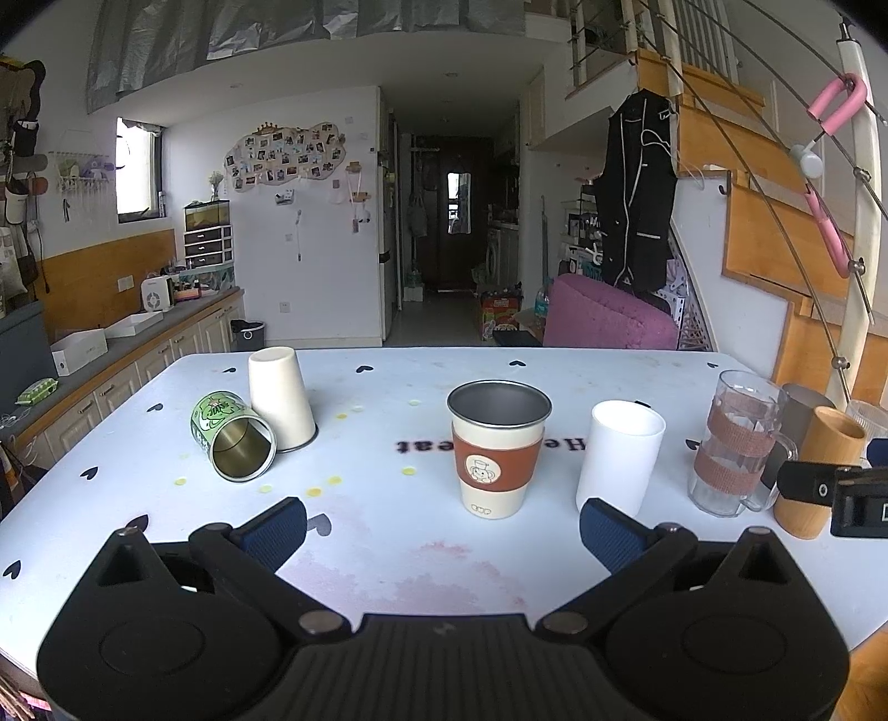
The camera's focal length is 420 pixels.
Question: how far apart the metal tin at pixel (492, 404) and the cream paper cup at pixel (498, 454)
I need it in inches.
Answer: 2.2in.

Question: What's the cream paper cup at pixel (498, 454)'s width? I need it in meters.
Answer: 0.068m.

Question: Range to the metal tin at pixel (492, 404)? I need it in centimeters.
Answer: 34.7cm.

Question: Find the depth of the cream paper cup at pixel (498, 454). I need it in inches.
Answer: 12.0in.

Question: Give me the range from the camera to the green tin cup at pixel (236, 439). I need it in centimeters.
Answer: 41.1cm.

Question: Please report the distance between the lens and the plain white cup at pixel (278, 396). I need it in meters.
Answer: 0.416m.

